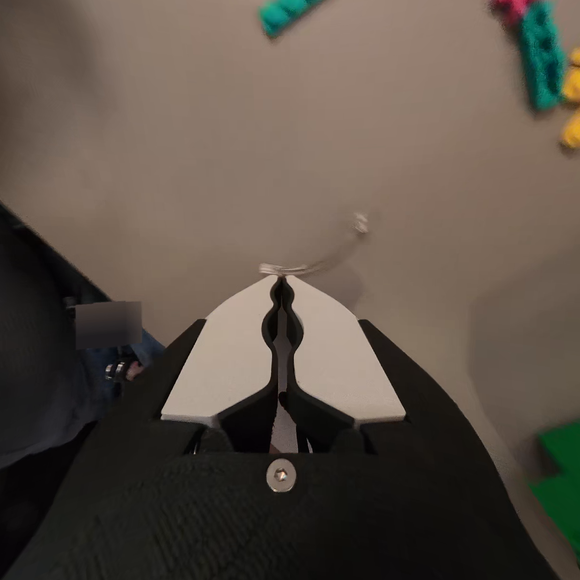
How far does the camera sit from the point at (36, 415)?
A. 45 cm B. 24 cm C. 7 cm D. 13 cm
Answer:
B. 24 cm
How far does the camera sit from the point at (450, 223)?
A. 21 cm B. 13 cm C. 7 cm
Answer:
B. 13 cm
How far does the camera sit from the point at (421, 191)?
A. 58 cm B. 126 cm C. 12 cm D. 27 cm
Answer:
C. 12 cm
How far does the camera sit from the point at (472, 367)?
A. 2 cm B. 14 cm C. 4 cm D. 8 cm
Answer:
B. 14 cm
